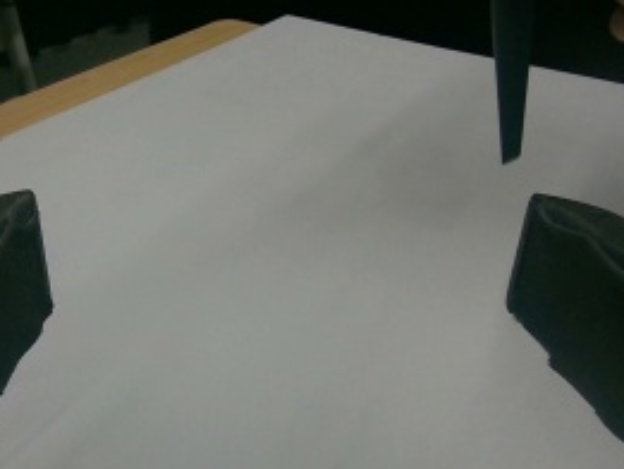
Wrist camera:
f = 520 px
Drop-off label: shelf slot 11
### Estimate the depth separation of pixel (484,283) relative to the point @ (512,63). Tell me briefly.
Depth difference is 43mm.

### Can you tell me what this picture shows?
A plain white surface with a wooden edge is seen between two dark gripper fingers, with a dark, narrow object reaching in from the top right.

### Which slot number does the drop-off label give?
The label gives shelf slot 11.

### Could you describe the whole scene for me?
A large, plain white sheet or surface fills most of the view, with a light wooden edge showing at the upper left and a dark background beyond. Dark gripper fingers come in from the left and right sides. A thin, dark, tapered object points down from the top right, and soft shadows fall across the white surface.

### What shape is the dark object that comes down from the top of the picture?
Long, narrow and tapered

